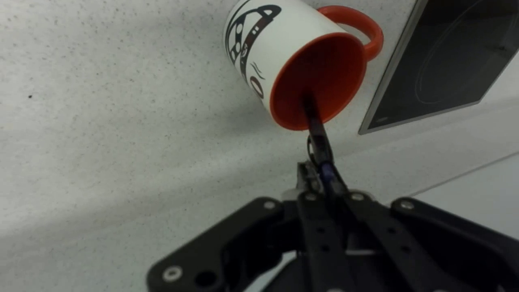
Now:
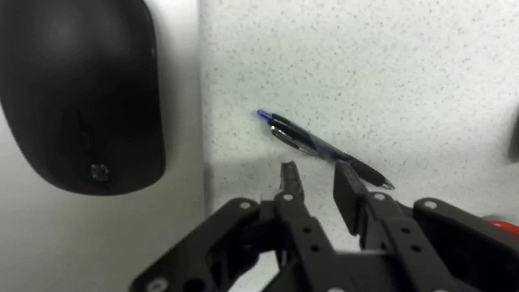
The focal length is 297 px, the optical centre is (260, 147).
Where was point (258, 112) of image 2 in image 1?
out of view
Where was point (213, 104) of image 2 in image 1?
out of view
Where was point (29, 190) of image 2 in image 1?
out of view
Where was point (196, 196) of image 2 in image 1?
out of view
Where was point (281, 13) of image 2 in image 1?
out of view
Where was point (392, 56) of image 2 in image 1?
out of view
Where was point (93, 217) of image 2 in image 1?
out of view
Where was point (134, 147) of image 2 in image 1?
out of view
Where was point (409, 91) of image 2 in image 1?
out of view
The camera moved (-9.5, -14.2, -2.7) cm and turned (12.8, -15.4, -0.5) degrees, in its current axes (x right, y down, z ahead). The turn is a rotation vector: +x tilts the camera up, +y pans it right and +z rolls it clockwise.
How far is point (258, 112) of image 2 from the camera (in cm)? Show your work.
Same point in image 1: out of view, so can't triangulate
Depth ≈ 19.4 cm
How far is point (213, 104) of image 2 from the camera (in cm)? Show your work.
Same point in image 1: out of view, so can't triangulate
Depth ≈ 18.6 cm
